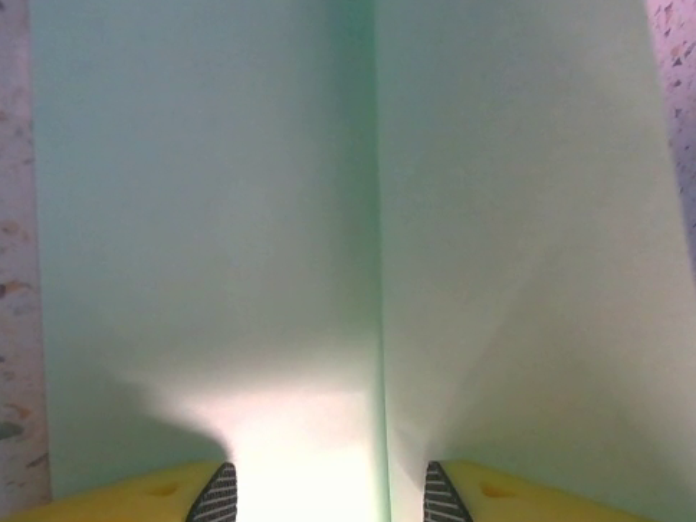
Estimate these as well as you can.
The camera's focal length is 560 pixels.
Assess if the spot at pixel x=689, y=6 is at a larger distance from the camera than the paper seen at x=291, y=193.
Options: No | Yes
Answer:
Yes
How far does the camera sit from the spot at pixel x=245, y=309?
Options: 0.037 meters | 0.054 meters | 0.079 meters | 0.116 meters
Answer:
0.079 meters
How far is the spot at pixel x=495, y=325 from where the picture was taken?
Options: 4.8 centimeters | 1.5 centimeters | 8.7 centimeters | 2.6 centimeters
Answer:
8.7 centimeters
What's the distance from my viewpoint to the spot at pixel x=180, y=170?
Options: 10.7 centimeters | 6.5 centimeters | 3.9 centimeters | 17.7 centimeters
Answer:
6.5 centimeters
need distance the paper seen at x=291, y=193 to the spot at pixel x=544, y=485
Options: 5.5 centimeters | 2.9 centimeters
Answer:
5.5 centimeters
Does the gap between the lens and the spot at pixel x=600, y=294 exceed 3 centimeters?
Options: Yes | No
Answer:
Yes
